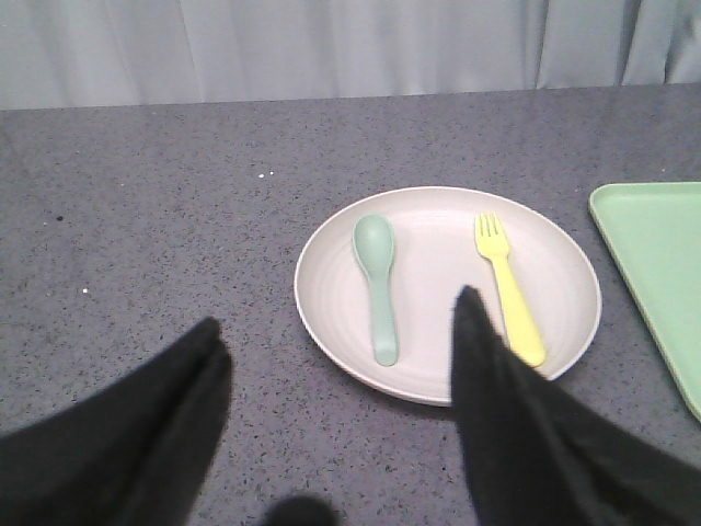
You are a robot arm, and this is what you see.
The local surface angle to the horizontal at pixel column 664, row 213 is 1°.
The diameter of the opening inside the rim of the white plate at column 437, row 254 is 216 mm.
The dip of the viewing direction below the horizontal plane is 43°.
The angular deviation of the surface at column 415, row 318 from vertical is 89°.
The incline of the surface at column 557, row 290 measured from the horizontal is 25°.
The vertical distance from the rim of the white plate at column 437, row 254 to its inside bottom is 28 mm.
